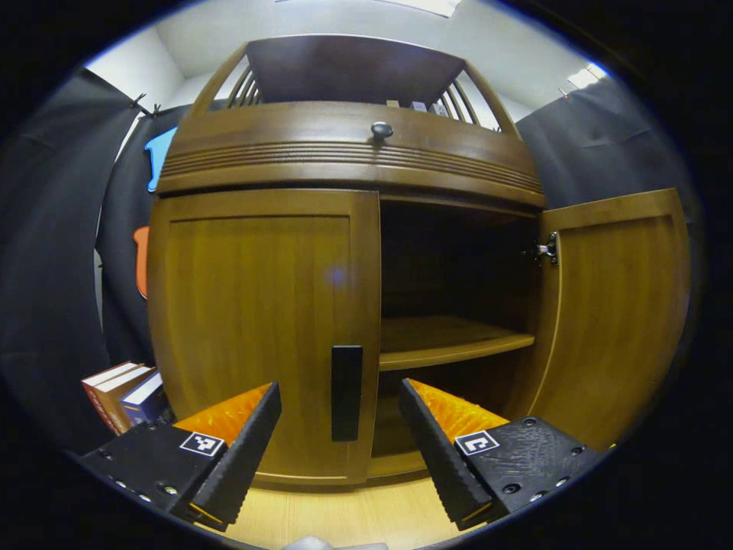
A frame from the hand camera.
The z-distance from the camera to the surface at column 298, row 452 is 23.3 cm.
The range from the camera to the brown wooden shoe cabinet located at column 349, row 163 is 23.6 cm.
From the lens, the shelf located at column 447, row 339 is about 33.3 cm away.
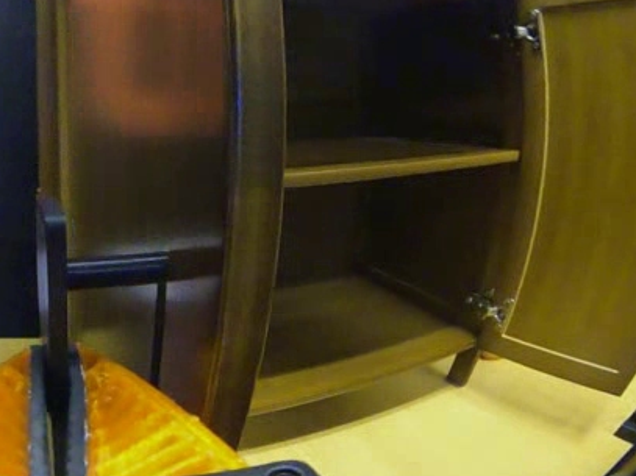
The z-distance from the camera to the surface at column 405, row 58 is 73.1 cm.
The range from the camera to the surface at column 353, row 71 is 78.7 cm.
From the lens, the surface at column 283, row 317 is about 74.3 cm away.
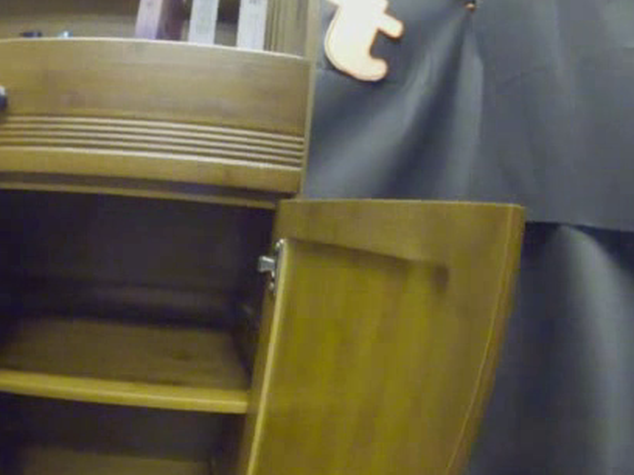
The z-distance from the camera to the surface at column 89, row 95 is 40.9 cm.
The range from the camera to the surface at column 504, row 455 is 89.2 cm.
From the lens, the surface at column 510, row 348 is about 97.7 cm away.
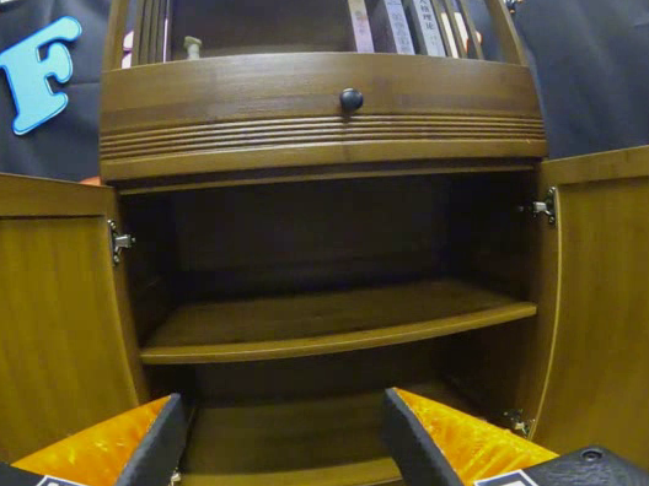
The z-distance from the camera to the shoe cabinet located at column 318, row 112 is 39.3 cm.
The range from the camera to the surface at column 550, row 293 is 45.2 cm.
From the lens, the surface at column 9, row 232 is about 21.1 cm away.
